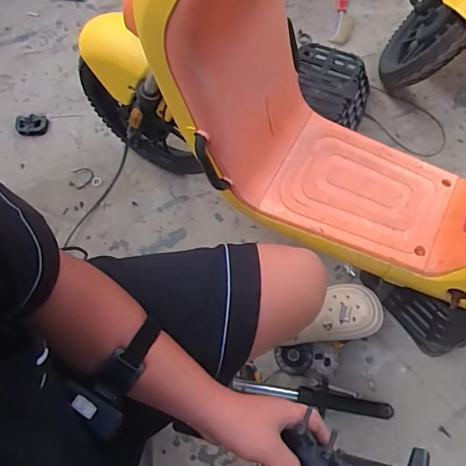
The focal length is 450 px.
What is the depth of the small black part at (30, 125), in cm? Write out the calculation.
Edge pixels: (15, 125), (49, 125)
Real size ~ 9.6 cm
Size in the image = 49 - 15 = 34 px
Distance from the camera = focal length * real size / size in the image = 450 * 9.6 / 34 = 127.1 cm
